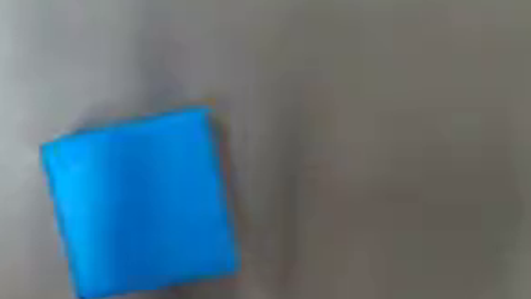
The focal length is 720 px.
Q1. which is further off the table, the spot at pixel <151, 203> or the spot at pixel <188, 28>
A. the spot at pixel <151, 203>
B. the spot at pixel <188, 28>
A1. A

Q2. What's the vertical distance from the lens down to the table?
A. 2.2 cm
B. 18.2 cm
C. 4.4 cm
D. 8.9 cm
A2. B

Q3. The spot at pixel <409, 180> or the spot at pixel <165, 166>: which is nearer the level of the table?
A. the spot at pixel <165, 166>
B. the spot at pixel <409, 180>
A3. B

